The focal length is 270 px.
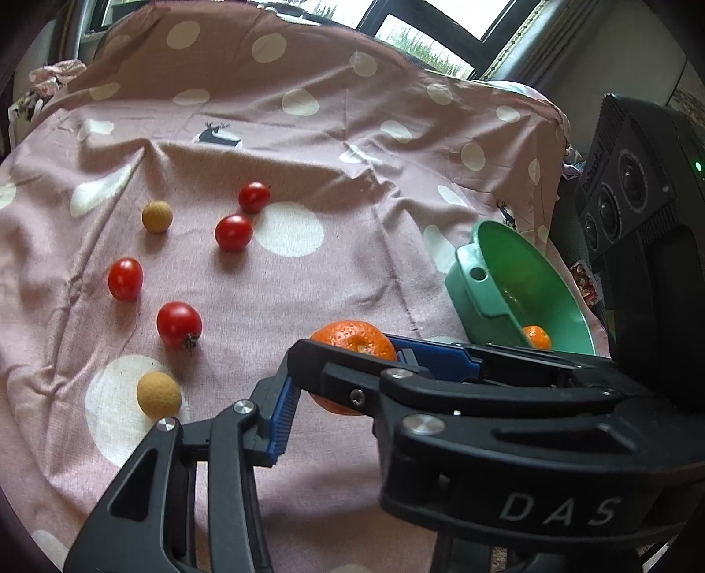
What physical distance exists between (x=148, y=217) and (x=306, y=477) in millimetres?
203

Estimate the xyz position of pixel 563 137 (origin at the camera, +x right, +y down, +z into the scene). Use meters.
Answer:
(0.588, -0.423, 0.495)

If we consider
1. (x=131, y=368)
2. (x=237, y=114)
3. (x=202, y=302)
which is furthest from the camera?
(x=237, y=114)

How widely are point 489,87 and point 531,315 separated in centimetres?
61.9

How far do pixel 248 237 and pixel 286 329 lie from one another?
0.076 meters

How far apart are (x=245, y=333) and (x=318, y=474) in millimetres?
97

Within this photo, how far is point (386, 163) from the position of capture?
0.377 m

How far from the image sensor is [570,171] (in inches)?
24.65

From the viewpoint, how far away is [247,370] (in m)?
0.147

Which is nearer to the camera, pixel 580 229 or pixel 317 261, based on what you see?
pixel 317 261

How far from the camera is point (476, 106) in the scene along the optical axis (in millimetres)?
516

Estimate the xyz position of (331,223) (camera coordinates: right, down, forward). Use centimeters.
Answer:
(-2.2, -6.4, 26.2)

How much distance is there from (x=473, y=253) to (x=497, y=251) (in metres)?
0.127

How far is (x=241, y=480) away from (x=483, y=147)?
2.253ft

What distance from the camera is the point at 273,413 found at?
7.5cm

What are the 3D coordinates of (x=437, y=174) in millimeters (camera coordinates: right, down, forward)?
(166, -226, 486)

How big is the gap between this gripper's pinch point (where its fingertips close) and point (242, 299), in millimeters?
93

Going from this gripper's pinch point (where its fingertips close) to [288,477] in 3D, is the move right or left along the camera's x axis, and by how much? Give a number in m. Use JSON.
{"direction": "left", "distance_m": 0.032}

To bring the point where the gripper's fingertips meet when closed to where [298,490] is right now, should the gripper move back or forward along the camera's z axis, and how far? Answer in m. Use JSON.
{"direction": "back", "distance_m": 0.035}

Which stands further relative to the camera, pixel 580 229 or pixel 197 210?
pixel 580 229

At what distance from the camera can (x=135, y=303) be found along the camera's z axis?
135 millimetres

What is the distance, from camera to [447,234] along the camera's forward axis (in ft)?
1.140

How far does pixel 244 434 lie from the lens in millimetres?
67

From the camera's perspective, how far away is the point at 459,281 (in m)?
0.197

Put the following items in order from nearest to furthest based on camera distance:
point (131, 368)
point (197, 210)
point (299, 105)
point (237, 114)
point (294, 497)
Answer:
point (294, 497) < point (131, 368) < point (197, 210) < point (237, 114) < point (299, 105)

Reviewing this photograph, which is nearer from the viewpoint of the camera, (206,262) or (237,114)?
(206,262)

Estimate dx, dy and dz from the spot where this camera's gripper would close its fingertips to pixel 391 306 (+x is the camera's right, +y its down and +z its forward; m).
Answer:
(0.030, -0.021, 0.085)
